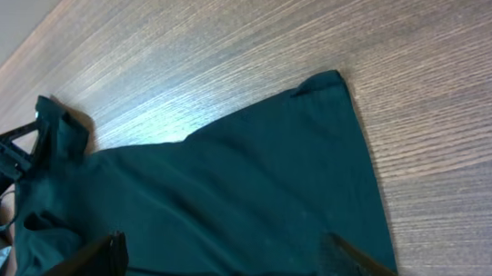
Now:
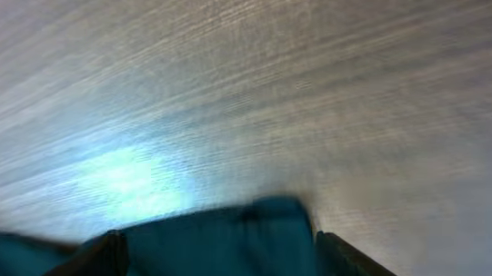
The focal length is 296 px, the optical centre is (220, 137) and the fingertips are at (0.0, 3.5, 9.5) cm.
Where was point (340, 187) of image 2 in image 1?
[368, 61]
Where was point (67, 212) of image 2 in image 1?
[172, 121]
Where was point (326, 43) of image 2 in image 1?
out of view
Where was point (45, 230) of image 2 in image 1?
[156, 137]
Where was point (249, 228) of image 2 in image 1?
[305, 98]
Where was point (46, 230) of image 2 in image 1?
[156, 137]
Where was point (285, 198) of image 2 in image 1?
[329, 72]
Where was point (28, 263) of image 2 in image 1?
[149, 155]
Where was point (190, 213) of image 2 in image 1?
[262, 100]
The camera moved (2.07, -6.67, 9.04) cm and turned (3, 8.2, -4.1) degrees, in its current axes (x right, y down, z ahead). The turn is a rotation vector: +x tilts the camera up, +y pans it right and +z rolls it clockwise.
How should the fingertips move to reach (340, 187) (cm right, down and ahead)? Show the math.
In image 1: (368, 61)
Lens distortion: small
With the camera's turn undone = (368, 61) rotated by (-3, -8.2, 4.1) degrees = (321, 90)
Disparity in y = 90 − 187 = -97 px
Pixels from centre = 90 − 137 = -47 px
Depth = (focal length × move down − pixels from centre × move ahead) ÷ disparity = (296 × (-6.67) − (-47) × 9.04) ÷ (-97) = (-1974.32 − (-424.88)) ÷ (-97) = -1549.44 ÷ (-97) = 16.0 cm
Right of the camera = (x − centre x) × depth ÷ focal length = (340 − 220) × 16.0 ÷ 296 = 6.5 cm
Down from the camera = (y − centre y) × depth ÷ focal length = (187 − 137) × 16.0 ÷ 296 = 2.7 cm
From the fingertips = (right, down, depth) − fingertips = (6.5, 2.7, 16.0) − (0.0, 3.5, 9.5) = (6.5, -0.8, 6.5) cm
If I closed now, would that point be between the fingertips? no
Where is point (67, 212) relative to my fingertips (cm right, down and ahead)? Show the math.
In image 1: (172, 121)
Lens distortion: small
With the camera's turn undone = (172, 121) rotated by (-3, -8.2, 4.1) degrees = (128, 131)
Disparity in y = 131 − 212 = -81 px
Pixels from centre = 131 − 137 = -6 px
Depth = (focal length × move down − pixels from centre × move ahead) ÷ disparity = (296 × (-6.67) − (-6) × 9.04) ÷ (-81) = (-1974.32 − (-54.24)) ÷ (-81) = -1920.08 ÷ (-81) = 23.7 cm
Right of the camera ≈ -12.4 cm
Down from the camera ≈ 6.1 cm
From the fingertips = (right, down, depth) − fingertips = (-12.4, 6.1, 23.7) − (0.0, 3.5, 9.5) = (-12.4, 2.6, 14.2) cm
If I closed now, would that point be between the fingertips? no
